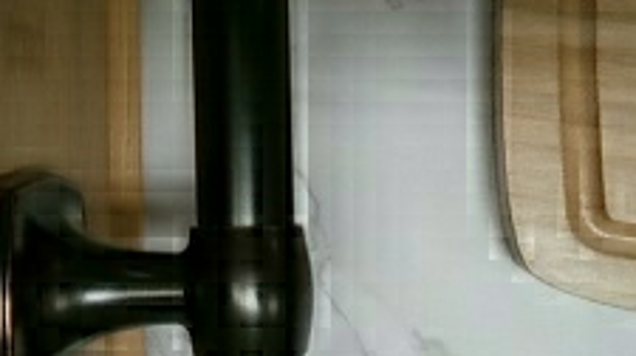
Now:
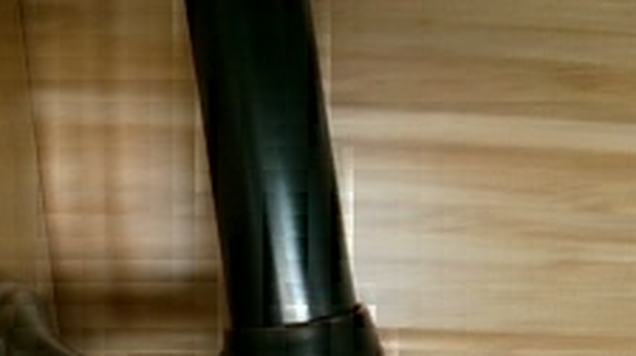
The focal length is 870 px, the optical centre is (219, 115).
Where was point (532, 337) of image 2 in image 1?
out of view
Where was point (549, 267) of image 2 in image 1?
out of view
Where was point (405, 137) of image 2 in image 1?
out of view
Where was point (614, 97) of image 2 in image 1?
out of view
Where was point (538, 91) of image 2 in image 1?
out of view
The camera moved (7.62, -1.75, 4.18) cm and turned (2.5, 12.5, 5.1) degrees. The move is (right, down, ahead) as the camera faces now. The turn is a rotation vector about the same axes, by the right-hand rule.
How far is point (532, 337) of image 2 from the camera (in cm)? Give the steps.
Match in image 1: out of view, so can't triangulate
Depth ≈ 21.6 cm
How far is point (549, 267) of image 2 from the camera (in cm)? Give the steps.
Match in image 1: out of view, so can't triangulate
Depth ≈ 21.7 cm
